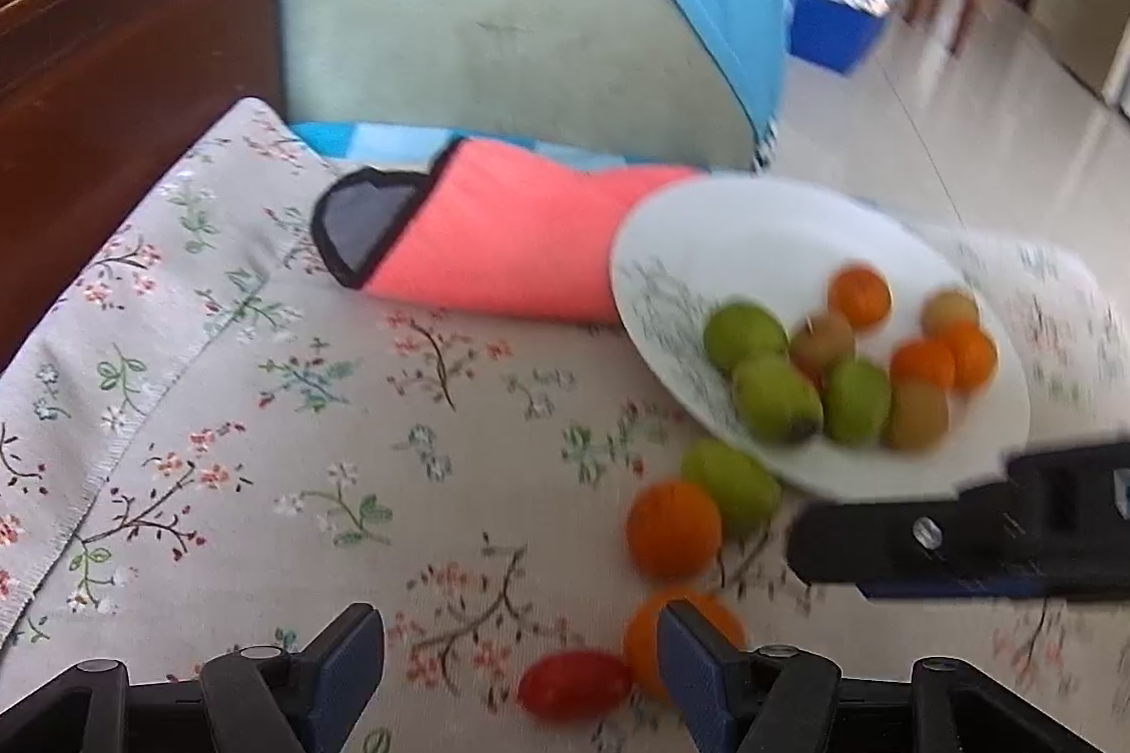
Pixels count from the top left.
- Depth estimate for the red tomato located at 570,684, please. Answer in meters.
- Approximately 0.192 meters.
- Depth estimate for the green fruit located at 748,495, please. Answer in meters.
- Approximately 0.229 meters.
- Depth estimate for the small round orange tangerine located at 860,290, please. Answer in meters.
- Approximately 0.296 meters.
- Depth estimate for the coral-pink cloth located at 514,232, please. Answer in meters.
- Approximately 0.316 meters.
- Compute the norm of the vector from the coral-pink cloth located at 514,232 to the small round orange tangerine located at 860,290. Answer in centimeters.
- 15.3 centimeters or so.
